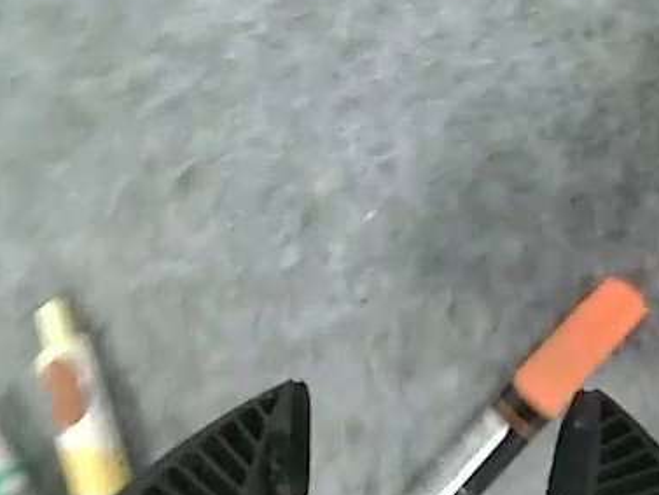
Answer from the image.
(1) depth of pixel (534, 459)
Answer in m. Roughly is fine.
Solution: It's about 0.15m away.
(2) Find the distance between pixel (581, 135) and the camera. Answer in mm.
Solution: 151mm or so.
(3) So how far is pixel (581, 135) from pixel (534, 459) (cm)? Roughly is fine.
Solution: It comes to 6cm.
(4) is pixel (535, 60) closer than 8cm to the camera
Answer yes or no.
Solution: no
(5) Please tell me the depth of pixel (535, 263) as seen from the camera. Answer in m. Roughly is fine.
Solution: Pixel (535, 263) sits about 0.15m away.
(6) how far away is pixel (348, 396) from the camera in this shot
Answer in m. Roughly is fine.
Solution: Pixel (348, 396) sits about 0.16m away.
